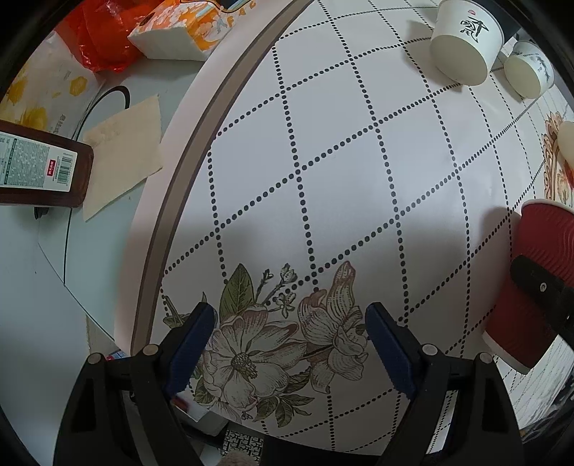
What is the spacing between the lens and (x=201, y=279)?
0.149 meters

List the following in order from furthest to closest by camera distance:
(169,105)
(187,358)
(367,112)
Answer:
(169,105)
(367,112)
(187,358)

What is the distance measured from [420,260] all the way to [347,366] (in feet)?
0.304

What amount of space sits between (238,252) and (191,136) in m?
0.099

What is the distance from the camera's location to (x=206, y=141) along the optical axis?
141mm

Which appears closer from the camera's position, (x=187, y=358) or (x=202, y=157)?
(x=187, y=358)

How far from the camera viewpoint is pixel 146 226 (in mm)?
153

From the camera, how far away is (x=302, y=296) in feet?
0.456

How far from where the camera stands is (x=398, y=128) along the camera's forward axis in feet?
0.398

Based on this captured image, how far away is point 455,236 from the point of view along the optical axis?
0.397 feet

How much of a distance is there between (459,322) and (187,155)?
0.249 meters

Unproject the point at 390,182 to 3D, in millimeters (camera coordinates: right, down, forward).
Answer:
(64, -38, 125)

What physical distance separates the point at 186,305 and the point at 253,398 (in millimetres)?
99

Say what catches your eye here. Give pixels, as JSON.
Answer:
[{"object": "orange bag", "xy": [100, 39]}, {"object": "tissue pack", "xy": [179, 36]}, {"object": "brown bottle", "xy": [40, 169]}, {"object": "napkin", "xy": [122, 151]}]

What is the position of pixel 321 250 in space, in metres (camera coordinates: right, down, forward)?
(0.020, 0.005, 0.135)

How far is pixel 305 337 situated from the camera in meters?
0.141

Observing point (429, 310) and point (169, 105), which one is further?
point (169, 105)

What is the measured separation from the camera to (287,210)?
0.136 meters
